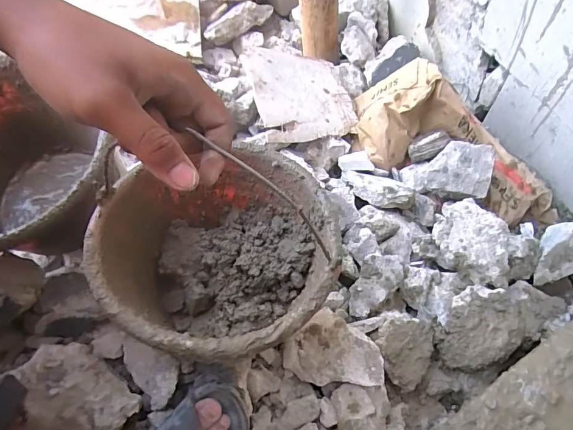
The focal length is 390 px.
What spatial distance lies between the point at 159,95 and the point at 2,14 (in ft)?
0.266

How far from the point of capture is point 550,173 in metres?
0.844

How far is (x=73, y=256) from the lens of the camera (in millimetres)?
563

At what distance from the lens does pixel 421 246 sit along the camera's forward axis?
67.9 centimetres

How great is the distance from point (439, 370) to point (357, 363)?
0.171 meters

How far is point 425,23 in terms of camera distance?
98.0 centimetres

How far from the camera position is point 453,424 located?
1.584 feet

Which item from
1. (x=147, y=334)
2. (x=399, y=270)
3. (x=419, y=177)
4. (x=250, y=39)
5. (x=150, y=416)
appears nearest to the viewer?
(x=147, y=334)

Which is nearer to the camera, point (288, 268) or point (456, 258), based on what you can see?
point (288, 268)

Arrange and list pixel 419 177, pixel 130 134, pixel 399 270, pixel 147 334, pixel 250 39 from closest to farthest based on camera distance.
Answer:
pixel 130 134, pixel 147 334, pixel 399 270, pixel 419 177, pixel 250 39

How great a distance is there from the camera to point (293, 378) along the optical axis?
548 mm

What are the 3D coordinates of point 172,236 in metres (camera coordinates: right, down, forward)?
(-0.140, 0.026, 0.488)

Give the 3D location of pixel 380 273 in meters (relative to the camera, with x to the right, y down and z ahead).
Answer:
(0.153, 0.095, 0.620)

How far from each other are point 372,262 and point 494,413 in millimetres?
263

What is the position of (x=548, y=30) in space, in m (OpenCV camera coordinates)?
(0.490, -0.344, 0.692)

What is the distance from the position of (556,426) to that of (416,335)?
0.656ft

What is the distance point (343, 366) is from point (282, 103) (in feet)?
1.644

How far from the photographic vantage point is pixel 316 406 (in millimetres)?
503

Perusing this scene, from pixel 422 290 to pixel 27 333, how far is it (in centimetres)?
57.3

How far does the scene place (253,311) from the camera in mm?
424

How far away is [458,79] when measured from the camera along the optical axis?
0.973 m

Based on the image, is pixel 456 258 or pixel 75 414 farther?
pixel 456 258

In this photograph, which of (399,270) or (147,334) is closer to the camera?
(147,334)
